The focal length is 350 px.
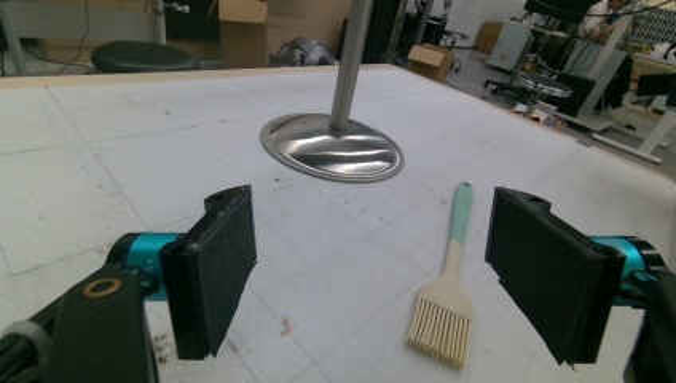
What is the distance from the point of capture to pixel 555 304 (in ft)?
0.242

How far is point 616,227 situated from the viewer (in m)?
0.333

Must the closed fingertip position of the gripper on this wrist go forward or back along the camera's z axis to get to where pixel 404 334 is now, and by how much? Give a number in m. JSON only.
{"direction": "forward", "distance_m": 0.072}

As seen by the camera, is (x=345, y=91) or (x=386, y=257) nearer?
(x=386, y=257)

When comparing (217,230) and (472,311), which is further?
(472,311)

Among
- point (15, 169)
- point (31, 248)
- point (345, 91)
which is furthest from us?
point (345, 91)

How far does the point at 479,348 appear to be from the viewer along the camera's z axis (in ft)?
0.613

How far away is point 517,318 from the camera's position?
0.210 meters

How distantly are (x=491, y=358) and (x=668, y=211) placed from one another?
367 millimetres

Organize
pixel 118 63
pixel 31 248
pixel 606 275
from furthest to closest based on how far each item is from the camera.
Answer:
pixel 118 63, pixel 31 248, pixel 606 275

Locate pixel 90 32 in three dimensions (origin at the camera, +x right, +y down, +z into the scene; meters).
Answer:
(-1.196, -0.763, 1.653)

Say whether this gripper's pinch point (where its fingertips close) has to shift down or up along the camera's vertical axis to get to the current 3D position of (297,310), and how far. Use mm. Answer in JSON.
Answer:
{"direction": "down", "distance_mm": 56}

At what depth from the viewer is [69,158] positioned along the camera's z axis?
257 millimetres

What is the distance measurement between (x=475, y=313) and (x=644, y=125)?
427.1cm

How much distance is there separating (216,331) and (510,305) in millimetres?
204

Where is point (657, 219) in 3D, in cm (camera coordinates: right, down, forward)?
(34.1, 3.0, 36.7)

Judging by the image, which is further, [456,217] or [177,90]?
[177,90]

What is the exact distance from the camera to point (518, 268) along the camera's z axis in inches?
3.44

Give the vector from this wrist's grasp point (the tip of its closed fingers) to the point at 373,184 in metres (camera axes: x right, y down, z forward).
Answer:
(0.022, -0.014, 0.198)

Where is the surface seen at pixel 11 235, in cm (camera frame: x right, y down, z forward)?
(-18.1, 2.4, 19.0)

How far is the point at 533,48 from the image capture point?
366.9cm

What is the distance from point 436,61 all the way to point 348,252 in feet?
9.758

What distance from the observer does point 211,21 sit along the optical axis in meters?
2.275

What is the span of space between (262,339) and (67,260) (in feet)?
0.374

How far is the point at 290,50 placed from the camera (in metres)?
2.652

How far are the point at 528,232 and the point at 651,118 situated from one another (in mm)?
4376

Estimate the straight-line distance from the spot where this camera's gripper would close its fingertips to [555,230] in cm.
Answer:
5.4
